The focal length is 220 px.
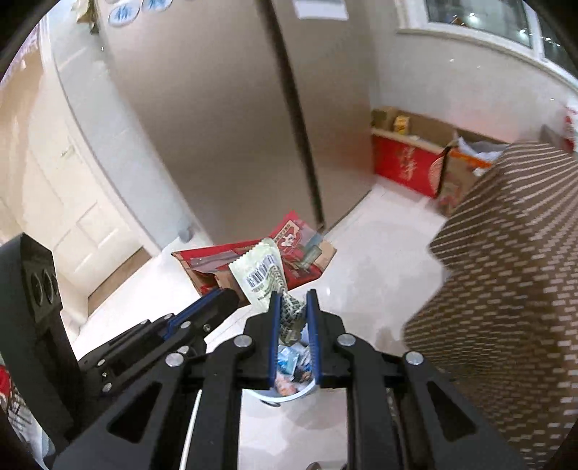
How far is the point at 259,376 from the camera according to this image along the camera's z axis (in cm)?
6.3

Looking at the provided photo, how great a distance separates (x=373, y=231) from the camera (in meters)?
1.016

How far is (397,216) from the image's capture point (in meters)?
1.044

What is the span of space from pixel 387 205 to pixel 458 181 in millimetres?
420

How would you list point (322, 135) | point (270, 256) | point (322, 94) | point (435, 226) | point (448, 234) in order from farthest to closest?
1. point (435, 226)
2. point (322, 135)
3. point (322, 94)
4. point (448, 234)
5. point (270, 256)

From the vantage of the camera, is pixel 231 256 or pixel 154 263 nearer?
pixel 231 256

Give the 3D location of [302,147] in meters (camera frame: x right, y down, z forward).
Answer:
(0.041, -0.332, 0.734)

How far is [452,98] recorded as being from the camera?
73.7 cm

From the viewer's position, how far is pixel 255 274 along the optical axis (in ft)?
0.506

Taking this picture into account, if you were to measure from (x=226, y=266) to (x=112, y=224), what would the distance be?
62.01 inches

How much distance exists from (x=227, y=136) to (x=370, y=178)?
858 mm

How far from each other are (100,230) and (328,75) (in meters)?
1.644

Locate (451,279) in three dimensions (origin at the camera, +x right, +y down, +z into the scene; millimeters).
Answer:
(167, 38, 186)

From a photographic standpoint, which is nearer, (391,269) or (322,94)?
(322,94)

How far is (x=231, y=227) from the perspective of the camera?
69.8cm

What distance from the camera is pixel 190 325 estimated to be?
116 millimetres

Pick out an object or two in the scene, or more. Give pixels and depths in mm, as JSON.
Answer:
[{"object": "pale crinkled wrapper", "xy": [262, 277], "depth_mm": 154}]

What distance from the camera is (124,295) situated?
1096 millimetres
